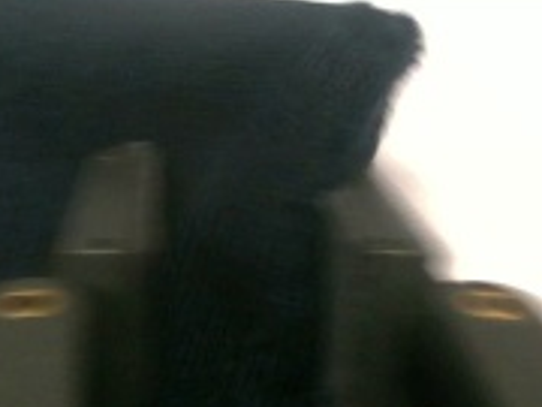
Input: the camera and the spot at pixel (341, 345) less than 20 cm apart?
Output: Yes
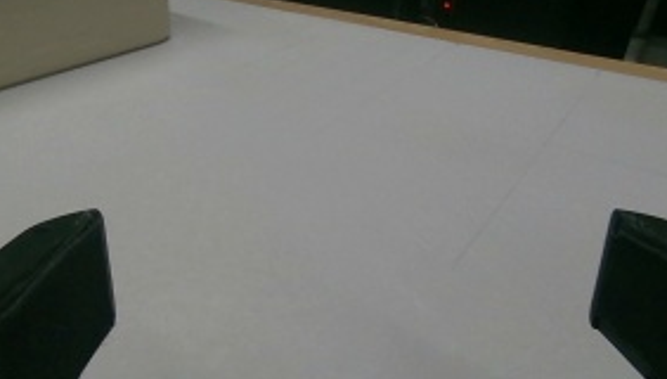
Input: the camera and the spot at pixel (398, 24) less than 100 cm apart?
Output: Yes
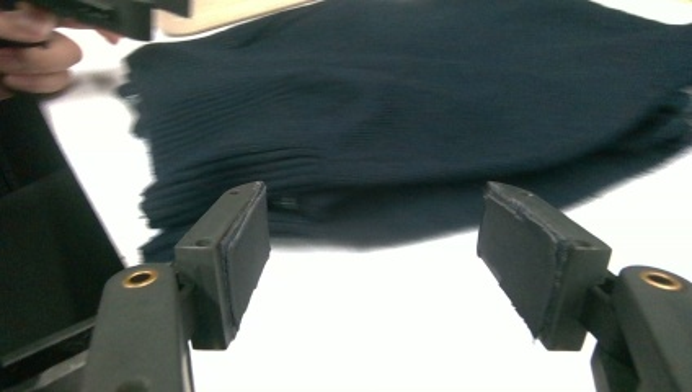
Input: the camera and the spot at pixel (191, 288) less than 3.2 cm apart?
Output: No
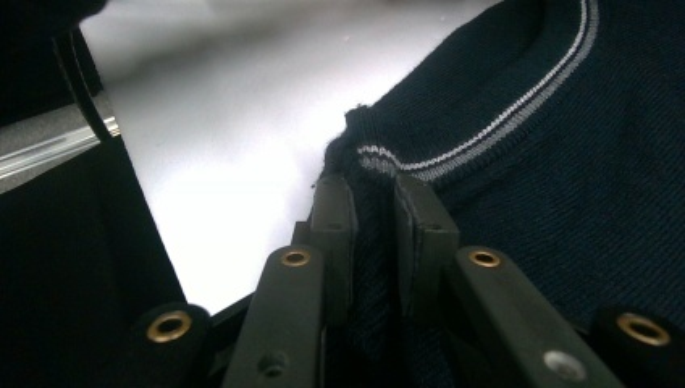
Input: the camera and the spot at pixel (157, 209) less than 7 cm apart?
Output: No
